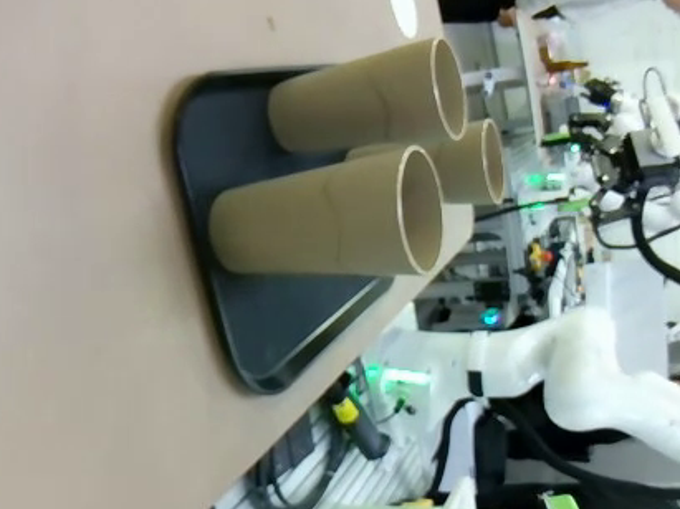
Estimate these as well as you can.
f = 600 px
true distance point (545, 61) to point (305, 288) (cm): 213
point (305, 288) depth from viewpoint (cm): 56
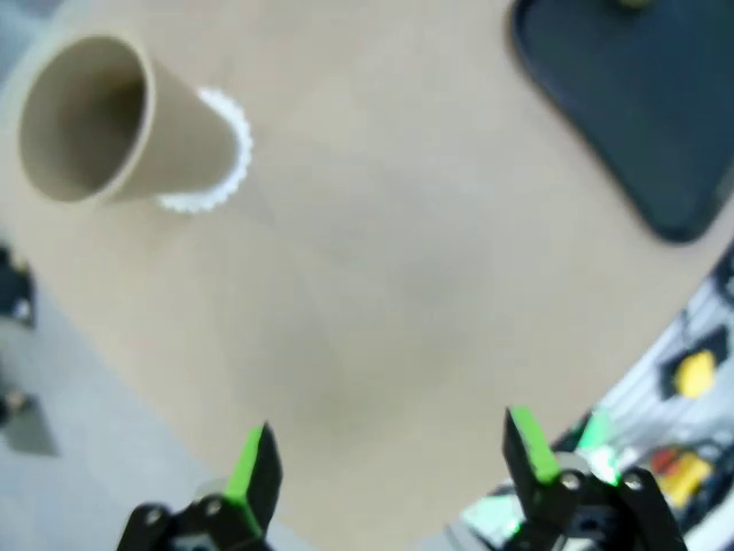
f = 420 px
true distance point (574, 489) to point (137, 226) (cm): 34
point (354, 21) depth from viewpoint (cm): 28
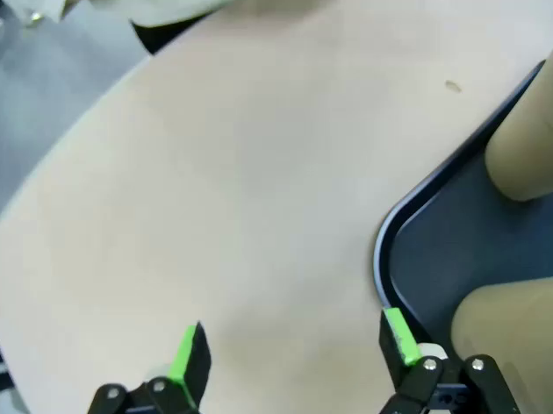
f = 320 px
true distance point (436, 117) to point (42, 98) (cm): 212
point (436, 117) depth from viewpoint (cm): 24
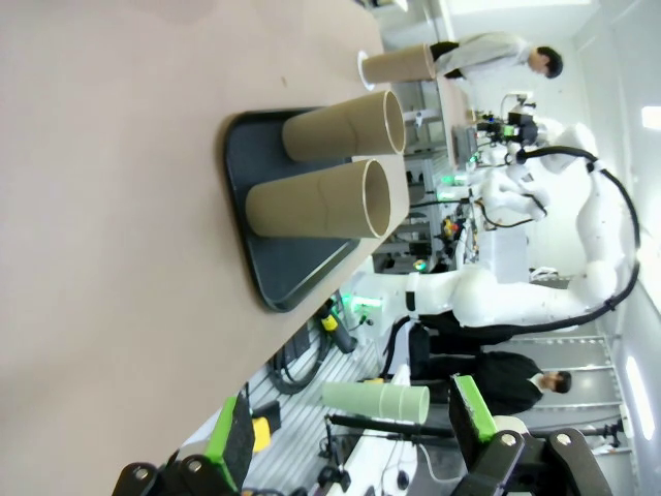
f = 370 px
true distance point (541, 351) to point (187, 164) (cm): 436
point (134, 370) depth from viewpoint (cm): 29
